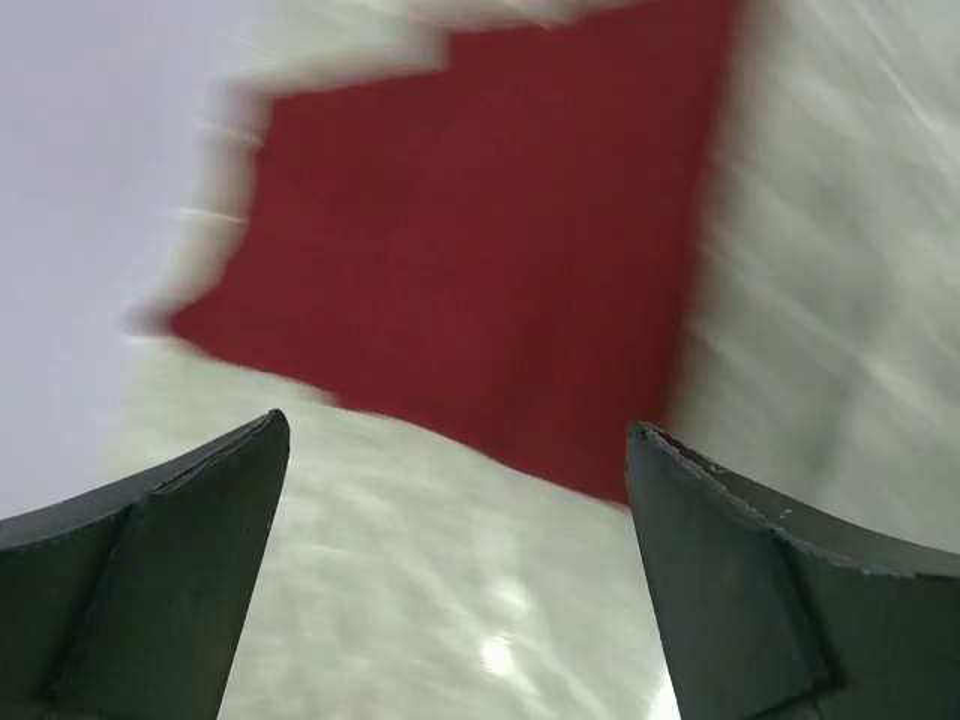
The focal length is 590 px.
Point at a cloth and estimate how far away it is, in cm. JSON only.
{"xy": [465, 258], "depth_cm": 34.0}
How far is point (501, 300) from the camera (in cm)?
32.1
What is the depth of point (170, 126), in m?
0.51
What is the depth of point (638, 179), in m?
0.29
